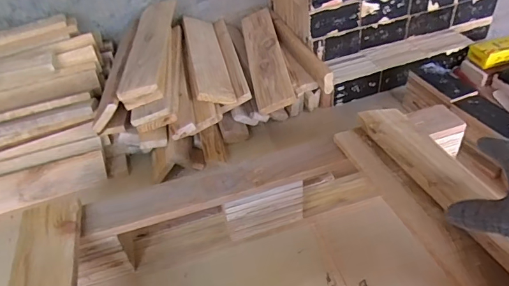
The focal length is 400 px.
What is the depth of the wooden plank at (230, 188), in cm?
57.0
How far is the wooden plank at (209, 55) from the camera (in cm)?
87.8
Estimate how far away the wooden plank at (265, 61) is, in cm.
89.6
